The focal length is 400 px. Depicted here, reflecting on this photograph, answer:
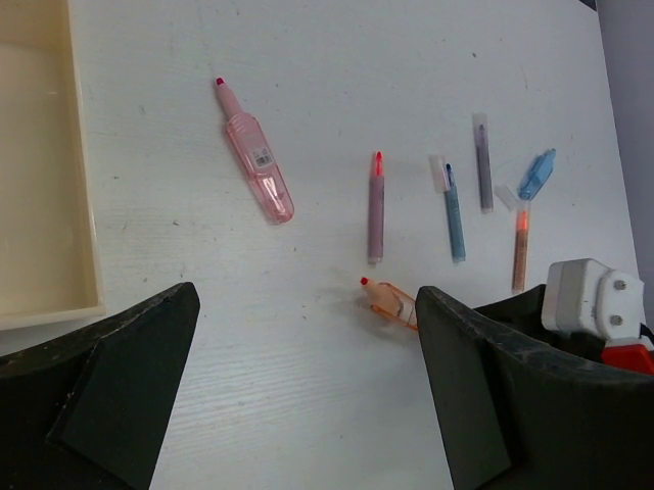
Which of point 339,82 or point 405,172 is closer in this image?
point 339,82

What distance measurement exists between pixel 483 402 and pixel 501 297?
41.6 centimetres

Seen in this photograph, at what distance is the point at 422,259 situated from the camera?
1.320 feet

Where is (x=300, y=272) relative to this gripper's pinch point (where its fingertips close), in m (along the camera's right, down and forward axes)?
(-0.010, 0.002, 0.177)

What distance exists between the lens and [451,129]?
450mm

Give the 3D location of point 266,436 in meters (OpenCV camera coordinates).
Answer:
(-0.039, 0.139, 0.295)

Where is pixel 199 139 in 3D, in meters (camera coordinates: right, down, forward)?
(-0.088, -0.080, 0.293)

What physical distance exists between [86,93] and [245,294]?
17.0cm

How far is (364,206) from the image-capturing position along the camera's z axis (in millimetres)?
370

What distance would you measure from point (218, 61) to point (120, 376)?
0.277 meters

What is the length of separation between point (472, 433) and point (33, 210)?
0.256m

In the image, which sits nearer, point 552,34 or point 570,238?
point 570,238

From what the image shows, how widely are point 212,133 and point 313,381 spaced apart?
8.18 inches

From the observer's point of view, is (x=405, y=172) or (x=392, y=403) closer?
(x=392, y=403)

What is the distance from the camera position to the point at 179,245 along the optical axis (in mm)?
277

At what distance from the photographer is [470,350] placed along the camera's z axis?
0.315 ft

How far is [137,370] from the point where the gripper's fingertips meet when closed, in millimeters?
64

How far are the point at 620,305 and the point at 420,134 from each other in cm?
26.2

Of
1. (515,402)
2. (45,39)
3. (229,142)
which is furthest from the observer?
(229,142)

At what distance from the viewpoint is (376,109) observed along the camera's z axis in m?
0.392

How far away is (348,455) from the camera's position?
0.331 metres

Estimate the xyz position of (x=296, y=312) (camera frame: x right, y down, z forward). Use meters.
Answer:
(-0.018, 0.051, 0.320)

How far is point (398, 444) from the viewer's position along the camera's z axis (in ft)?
1.179

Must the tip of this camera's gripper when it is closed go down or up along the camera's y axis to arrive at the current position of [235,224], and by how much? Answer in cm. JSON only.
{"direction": "up", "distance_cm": 3.5}

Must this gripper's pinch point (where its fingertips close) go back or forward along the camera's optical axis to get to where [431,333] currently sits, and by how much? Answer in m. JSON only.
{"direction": "back", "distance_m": 0.021}

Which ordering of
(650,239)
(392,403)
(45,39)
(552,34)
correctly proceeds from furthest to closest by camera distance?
(650,239), (552,34), (392,403), (45,39)

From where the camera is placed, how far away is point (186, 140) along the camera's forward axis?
0.944 feet
